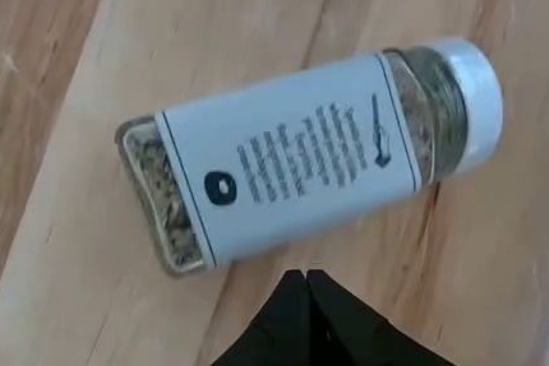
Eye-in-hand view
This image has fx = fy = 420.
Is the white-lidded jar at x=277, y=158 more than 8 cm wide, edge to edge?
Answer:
nope
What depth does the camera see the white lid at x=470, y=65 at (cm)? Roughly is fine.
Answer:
12 cm
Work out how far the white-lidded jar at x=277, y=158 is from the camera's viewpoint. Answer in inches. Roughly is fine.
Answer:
4 in
